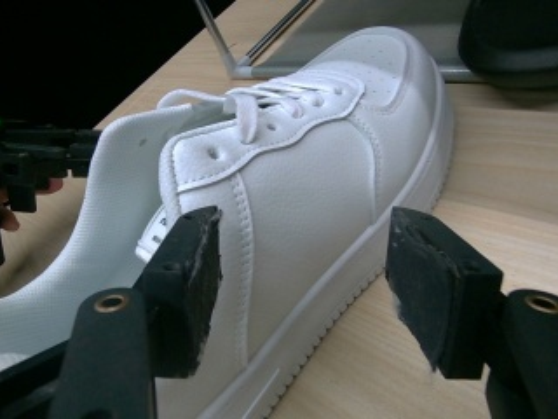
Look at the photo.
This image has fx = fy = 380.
Q1. In three-dimensional space, how far apart are pixel 138,95 and pixel 192,294? I need it in mm. Tell me briefly.
A1. Around 472 mm.

Q2. Seen from the camera, which is farther off, pixel 368,398 or pixel 192,294? Answer in a sentence.
A2. The farther one is pixel 368,398.

Q3. Depth of pixel 403,109 from the viewer? I need it in mm. Answer in a sentence.
A3. The depth is 182 mm.

Q4. Give me the range from the camera to pixel 518,236. I need it in mm. Tell me briefly.
A4. Estimated at 173 mm.

Q5. Which is the more faraway one, pixel 325,327 or pixel 138,95? Answer in a sentence.
A5. That's pixel 138,95.

Q6. what is distance of pixel 436,170 to the camera
I need it in mm. Tell me briefly.
A6. Depth: 193 mm.

